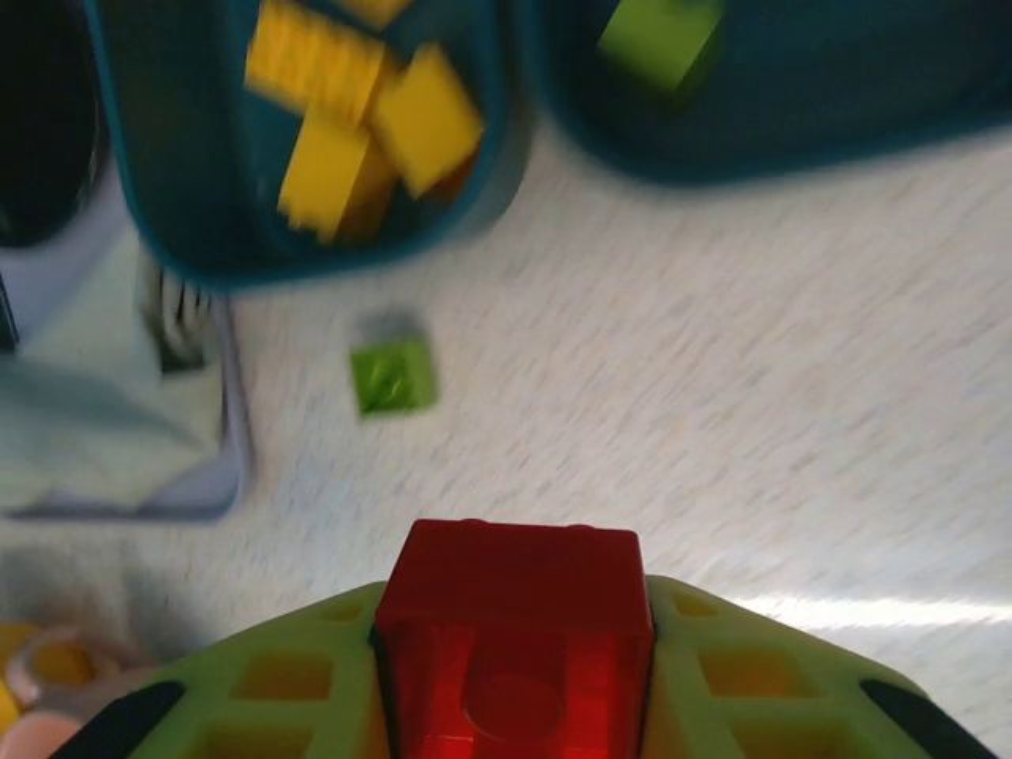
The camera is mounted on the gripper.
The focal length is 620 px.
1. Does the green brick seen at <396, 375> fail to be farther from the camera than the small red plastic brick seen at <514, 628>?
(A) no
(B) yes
A
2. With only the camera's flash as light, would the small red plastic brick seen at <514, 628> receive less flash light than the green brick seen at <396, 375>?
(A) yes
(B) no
B
